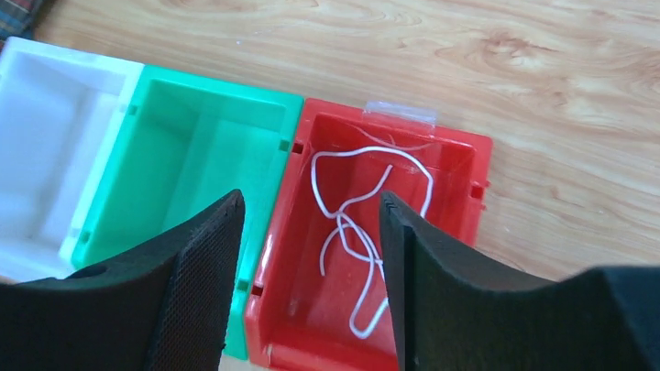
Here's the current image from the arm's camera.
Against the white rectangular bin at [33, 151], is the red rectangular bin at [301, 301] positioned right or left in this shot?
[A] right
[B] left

A

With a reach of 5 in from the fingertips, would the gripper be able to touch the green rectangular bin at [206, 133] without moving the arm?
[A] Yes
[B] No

B

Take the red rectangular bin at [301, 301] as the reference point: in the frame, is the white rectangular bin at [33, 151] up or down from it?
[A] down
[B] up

B

